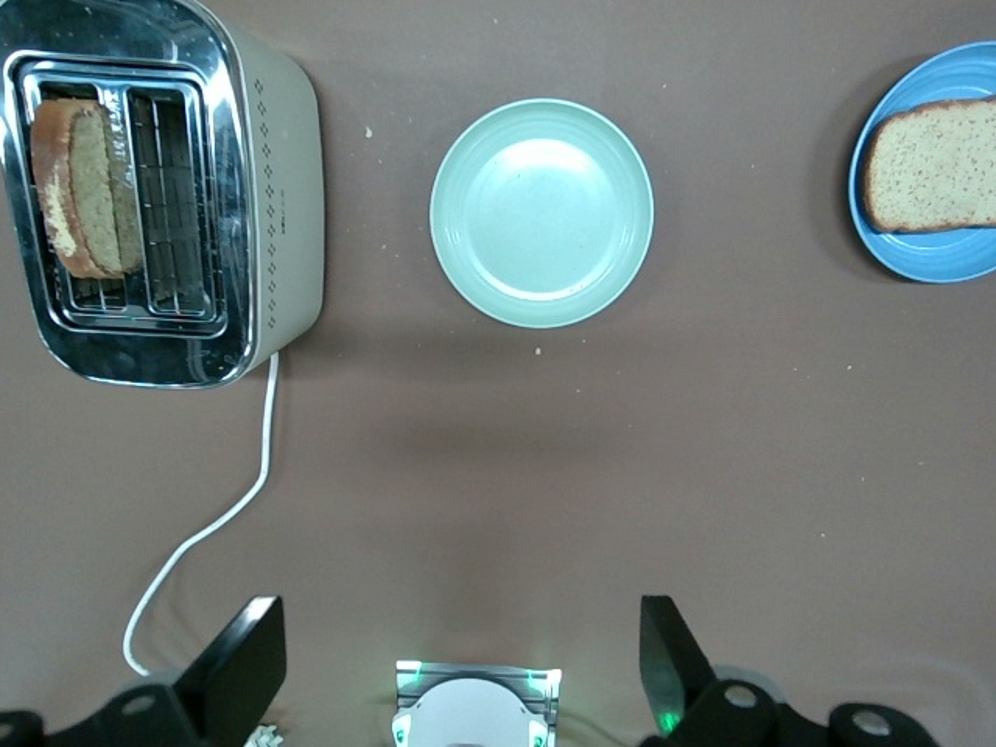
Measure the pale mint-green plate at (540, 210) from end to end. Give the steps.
True size ≈ 19.8 cm
Edge pixels: (541, 100), (541, 327)
Size in the image = 327 - 100 = 227 px
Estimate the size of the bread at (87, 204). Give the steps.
True size ≈ 10.1 cm
Edge pixels: (68, 99), (101, 277)
Size in the image = √((101 - 68)² + (277 - 99)²) = 181 px
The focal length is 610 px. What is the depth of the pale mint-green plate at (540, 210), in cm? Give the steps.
Distance from the camera = focal length × true size / size in the image = 610 × 19.8 / 227 = 53.2 cm
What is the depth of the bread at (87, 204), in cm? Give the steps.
Distance from the camera = focal length × true size / size in the image = 610 × 10.1 / 181 = 34.0 cm
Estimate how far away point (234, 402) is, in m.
0.617
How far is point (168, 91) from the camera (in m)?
0.366
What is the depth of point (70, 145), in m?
0.335
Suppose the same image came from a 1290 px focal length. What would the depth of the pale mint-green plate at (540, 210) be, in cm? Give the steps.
Distance from the camera = focal length × true size / size in the image = 1290 × 19.8 / 227 = 112.5 cm
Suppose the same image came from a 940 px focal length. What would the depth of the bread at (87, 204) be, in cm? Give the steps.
Distance from the camera = focal length × true size / size in the image = 940 × 10.1 / 181 = 52.5 cm
